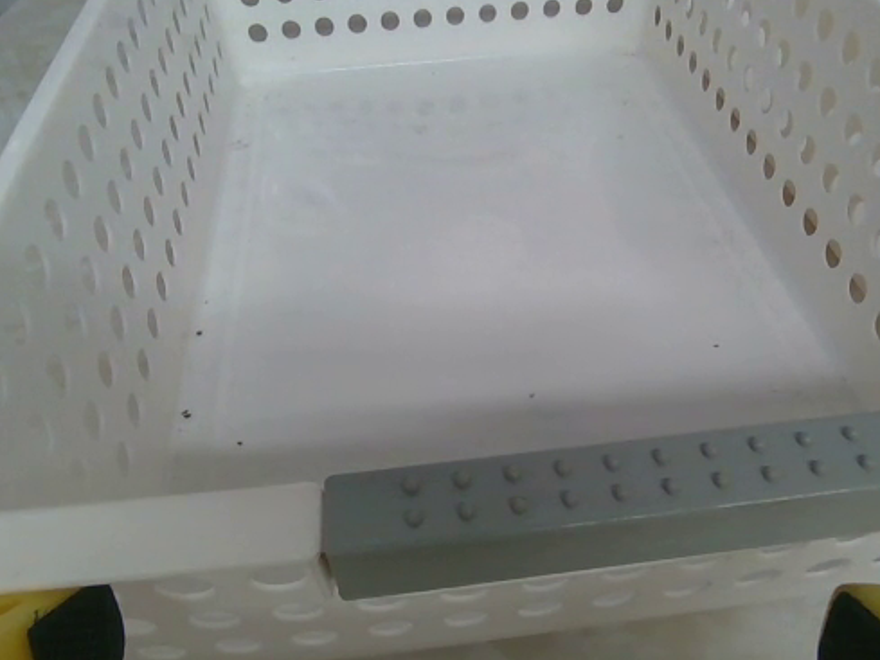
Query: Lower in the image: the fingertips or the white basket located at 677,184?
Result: the fingertips
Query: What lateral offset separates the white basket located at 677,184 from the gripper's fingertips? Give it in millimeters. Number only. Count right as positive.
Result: 77
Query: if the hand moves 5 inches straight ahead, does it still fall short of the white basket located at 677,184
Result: yes
